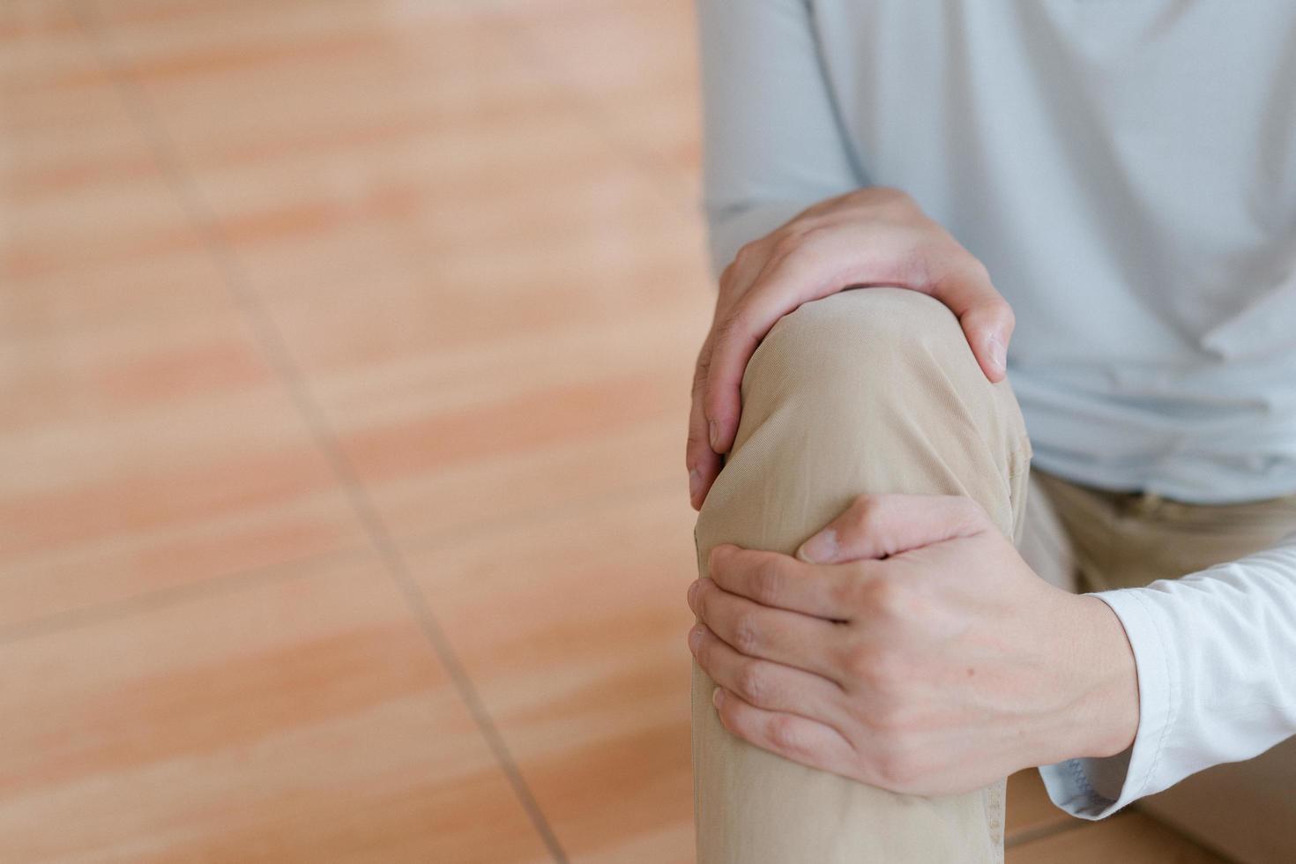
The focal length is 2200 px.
Question: How far is the white shirt cuff seen at 1154,720 located from point 1166,3? (Unit: cm) Leave out the unit.
Answer: 35.5

Question: Roughly how far is point 1143,242 from point 356,709 in the actual scene? (Unit: cm) Leave out the unit.
Answer: 58.9

Question: Point 356,709 further away than point 1161,719? Yes or no?
Answer: Yes

Question: What's the range from the camera to point 1143,242? (Unit: cm) Leave out the unit.
Answer: 112.7

